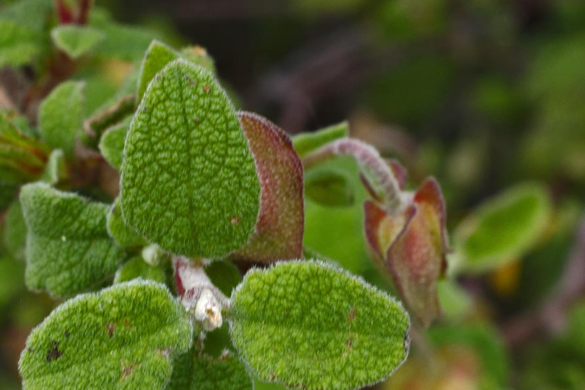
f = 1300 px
[request] What's the straight distance from point (x=182, y=142) over to the opposite leaf pair at (x=167, y=367) (centimeters)? A rough figure will do. Leave out the unit.
[reply] 2
[request] Based on this photo, what's the distance between the red-tinged leaf at (x=275, y=193) and point (x=383, y=323) (centimeters)? A rough figure will do. Leave out the unit.
[reply] 2
[request] From this vantage point, how far off is point (x=383, y=323) (centimeters)? A rough figure will do. Leave out the unit.
[reply] 14
